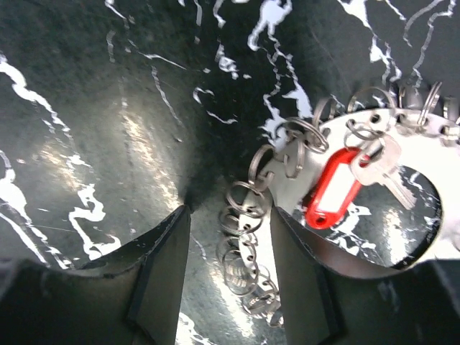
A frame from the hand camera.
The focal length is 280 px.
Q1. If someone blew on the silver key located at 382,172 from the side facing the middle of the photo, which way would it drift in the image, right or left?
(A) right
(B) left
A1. A

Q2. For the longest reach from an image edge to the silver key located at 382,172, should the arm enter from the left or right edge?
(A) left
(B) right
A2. A

